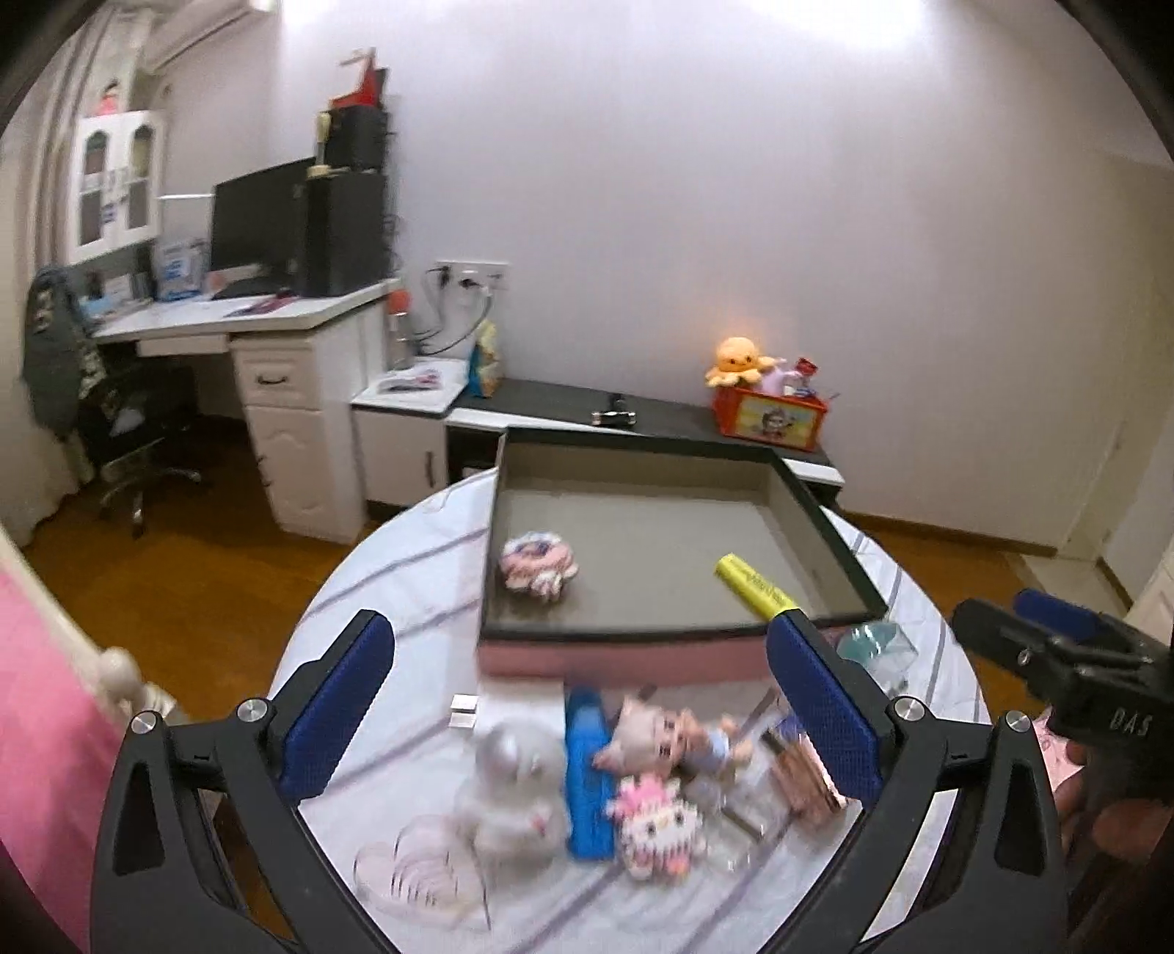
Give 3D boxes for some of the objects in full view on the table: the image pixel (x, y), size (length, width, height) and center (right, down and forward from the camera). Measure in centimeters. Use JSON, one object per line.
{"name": "white plush toy", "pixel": [513, 809], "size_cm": [6.4, 5.0, 5.1], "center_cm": [-3.5, 15.1, 17.1]}

